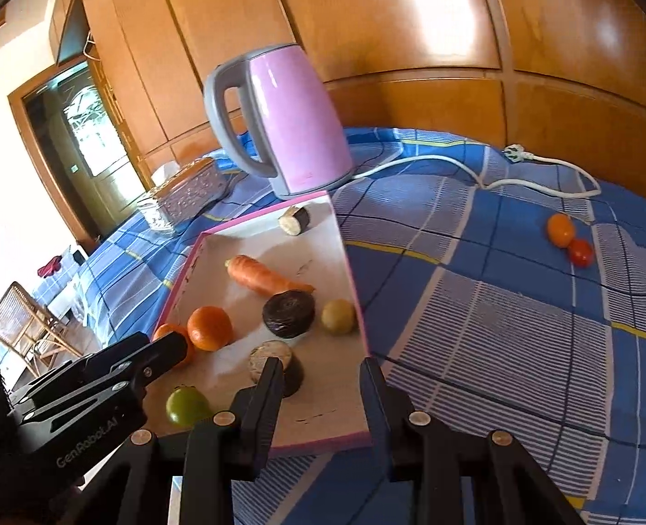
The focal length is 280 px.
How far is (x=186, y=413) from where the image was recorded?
153 mm

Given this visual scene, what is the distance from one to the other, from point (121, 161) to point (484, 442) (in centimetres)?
449.9

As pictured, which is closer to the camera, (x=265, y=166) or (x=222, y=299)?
(x=222, y=299)

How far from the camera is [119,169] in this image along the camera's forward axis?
122.18 inches

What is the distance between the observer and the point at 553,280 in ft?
0.636

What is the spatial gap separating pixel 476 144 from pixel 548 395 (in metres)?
0.404

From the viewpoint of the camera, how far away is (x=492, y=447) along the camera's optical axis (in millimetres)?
56

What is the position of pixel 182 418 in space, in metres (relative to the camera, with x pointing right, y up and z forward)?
(-0.096, -0.104, 0.152)

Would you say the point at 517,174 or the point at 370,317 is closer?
the point at 370,317

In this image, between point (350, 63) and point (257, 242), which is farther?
point (350, 63)

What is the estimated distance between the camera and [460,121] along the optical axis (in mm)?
407

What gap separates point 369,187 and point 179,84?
78.6cm

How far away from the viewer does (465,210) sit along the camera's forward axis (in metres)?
0.294

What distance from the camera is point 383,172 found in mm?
414

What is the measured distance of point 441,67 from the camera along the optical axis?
361 mm

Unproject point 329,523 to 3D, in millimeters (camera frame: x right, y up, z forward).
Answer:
(4, -142, 105)

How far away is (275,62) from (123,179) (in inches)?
162.46
